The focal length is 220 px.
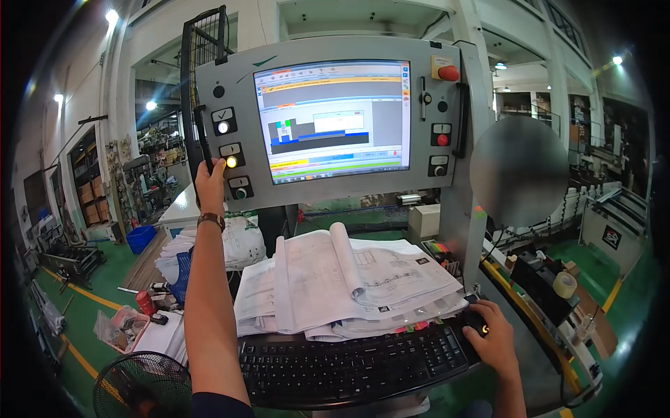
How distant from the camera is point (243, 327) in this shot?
1.295 feet

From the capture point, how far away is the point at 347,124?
45.1 cm

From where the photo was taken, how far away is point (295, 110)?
422 mm

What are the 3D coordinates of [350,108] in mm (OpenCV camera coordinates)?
(21, -225, 432)

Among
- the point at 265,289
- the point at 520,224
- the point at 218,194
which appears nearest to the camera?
the point at 218,194

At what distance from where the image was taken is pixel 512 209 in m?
1.95

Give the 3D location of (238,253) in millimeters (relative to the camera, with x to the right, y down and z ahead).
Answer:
(-366, 153, 700)

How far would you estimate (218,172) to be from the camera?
39.3 centimetres

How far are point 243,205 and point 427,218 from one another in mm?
1316

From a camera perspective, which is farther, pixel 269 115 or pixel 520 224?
pixel 520 224

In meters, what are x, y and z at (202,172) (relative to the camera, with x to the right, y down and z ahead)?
(-0.300, -0.084, 0.391)

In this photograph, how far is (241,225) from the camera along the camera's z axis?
72.4 cm

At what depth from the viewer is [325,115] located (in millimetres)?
436

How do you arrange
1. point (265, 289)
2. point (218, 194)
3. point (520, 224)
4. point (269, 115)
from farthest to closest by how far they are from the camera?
point (520, 224) → point (265, 289) → point (269, 115) → point (218, 194)

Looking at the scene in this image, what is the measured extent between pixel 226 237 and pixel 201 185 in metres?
0.36

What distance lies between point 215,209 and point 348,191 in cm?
31.0

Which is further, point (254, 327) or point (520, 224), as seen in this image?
point (520, 224)

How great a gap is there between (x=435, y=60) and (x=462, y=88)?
0.10m

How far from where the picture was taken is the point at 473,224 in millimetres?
479

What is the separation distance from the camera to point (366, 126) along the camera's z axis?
1.495 ft

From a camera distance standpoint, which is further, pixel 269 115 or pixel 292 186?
pixel 292 186

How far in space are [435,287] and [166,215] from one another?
7.239ft

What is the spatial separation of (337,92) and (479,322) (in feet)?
1.88
